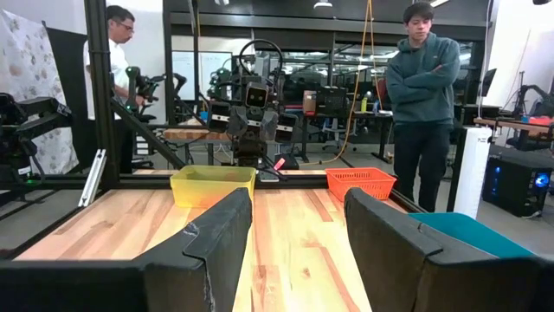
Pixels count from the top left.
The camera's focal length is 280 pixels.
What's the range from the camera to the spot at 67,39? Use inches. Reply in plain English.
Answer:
From where the picture was taken, the spot at 67,39 is about 127.1 in away.
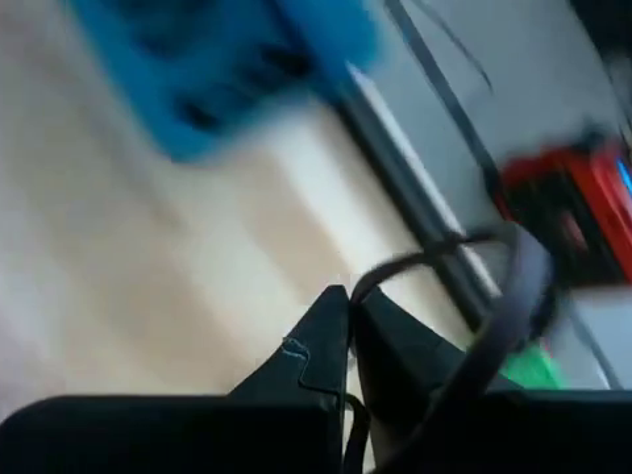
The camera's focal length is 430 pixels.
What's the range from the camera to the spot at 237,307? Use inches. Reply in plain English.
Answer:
From where the picture was taken, the spot at 237,307 is about 9.3 in away.
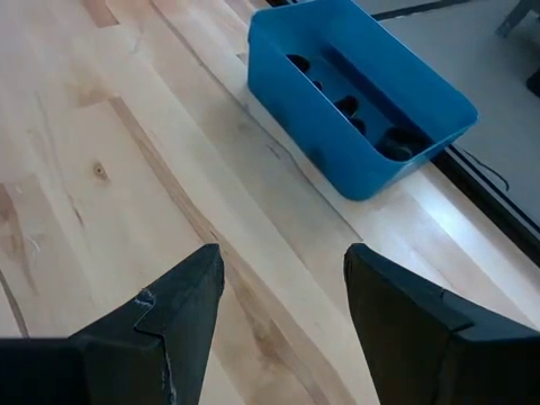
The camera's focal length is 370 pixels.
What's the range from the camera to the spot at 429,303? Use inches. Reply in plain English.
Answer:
From where the picture was taken, the spot at 429,303 is about 2.8 in away.
